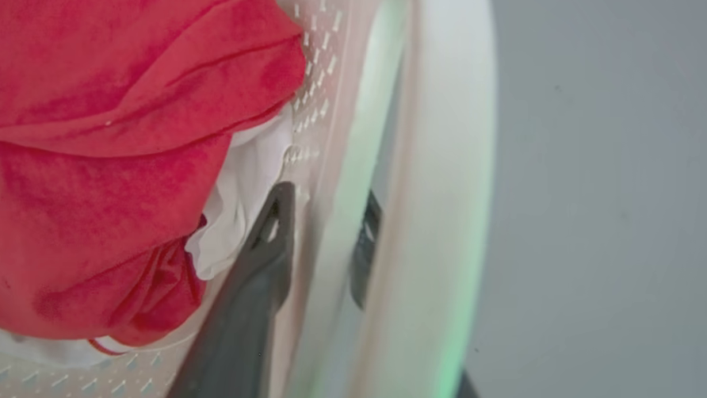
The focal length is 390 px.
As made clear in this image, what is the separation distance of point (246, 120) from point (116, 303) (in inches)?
3.99

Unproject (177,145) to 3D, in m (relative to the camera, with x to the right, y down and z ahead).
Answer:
(-0.079, -0.024, 0.165)

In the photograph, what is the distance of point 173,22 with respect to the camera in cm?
16.2

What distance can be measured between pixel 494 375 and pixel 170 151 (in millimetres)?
266

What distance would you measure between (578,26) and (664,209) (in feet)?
0.534

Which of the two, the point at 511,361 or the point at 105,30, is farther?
the point at 511,361

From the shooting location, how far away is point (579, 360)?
30.9cm

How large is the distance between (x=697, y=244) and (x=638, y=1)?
20.5 centimetres

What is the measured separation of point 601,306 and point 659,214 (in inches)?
3.59

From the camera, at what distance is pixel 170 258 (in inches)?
7.21

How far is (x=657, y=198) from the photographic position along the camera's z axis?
332mm

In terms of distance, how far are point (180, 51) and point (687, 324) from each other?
1.355ft

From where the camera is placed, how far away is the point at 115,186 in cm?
16.1

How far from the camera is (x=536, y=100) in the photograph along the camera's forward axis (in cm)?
30.9

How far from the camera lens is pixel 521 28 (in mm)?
304

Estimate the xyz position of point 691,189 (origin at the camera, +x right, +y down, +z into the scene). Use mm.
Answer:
(277, -8, 339)

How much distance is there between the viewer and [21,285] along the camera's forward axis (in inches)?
5.62

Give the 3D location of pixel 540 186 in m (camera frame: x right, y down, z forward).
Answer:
(0.141, -0.010, 0.310)

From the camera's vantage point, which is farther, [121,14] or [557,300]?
[557,300]

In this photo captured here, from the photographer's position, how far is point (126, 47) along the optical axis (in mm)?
156

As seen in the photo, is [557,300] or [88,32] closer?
[88,32]
